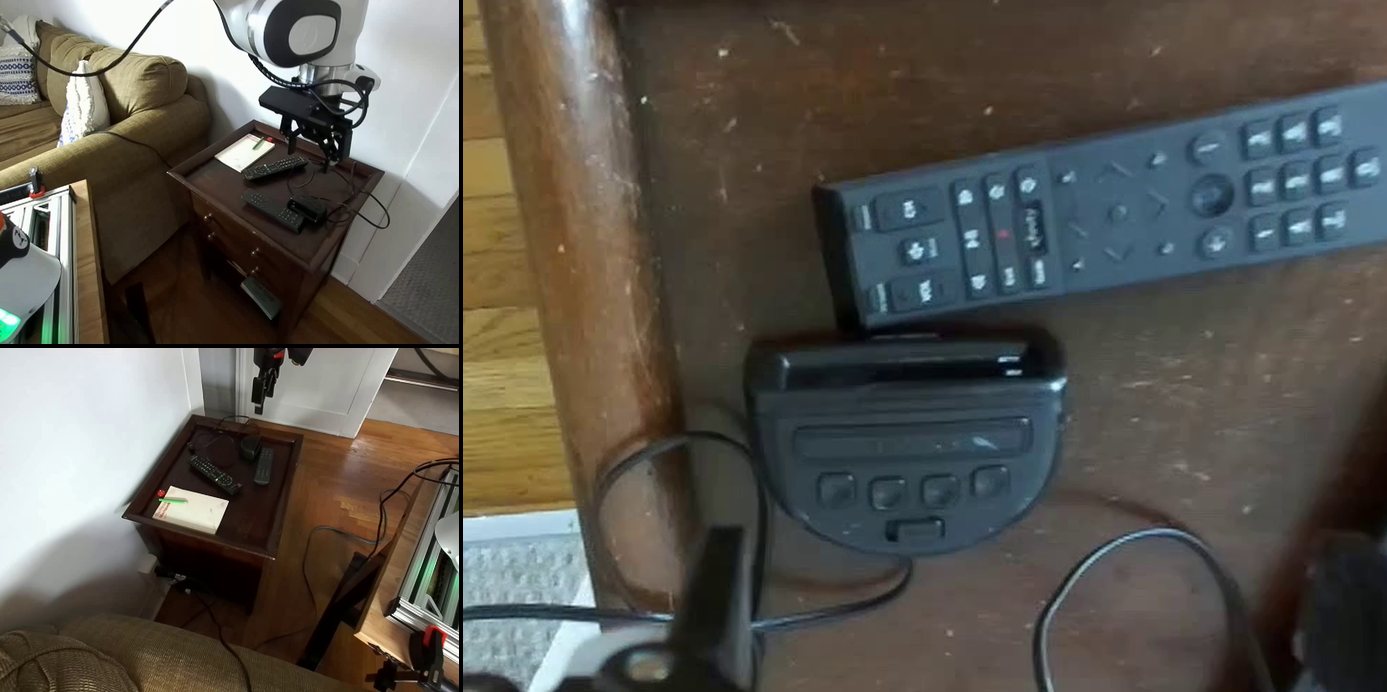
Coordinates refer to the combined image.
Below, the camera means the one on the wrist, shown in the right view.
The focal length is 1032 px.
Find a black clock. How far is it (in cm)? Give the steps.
Location: (909, 458)
Endpoints: (761, 459), (1062, 430)
Apparent size = sqrt((1062 - 761)^2 + (459 - 430)^2) = 302 px
True size ≈ 9.0 cm
Distance = focal length * true size / apparent size = 1032 * 9.0 / 302 = 30.8 cm
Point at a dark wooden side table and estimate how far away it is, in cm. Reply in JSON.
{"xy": [1186, 400], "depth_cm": 34.3}
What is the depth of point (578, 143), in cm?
29.5
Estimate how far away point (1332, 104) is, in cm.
28.6
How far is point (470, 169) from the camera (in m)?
0.97
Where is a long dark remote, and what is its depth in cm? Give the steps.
Location: (1144, 196)
Endpoints: (1132, 132), (1159, 280)
Apparent size = sqrt((1159 - 1132)^2 + (280 - 132)^2) = 150 px
True size ≈ 4.4 cm
Distance = focal length * true size / apparent size = 1032 * 4.4 / 150 = 30.3 cm
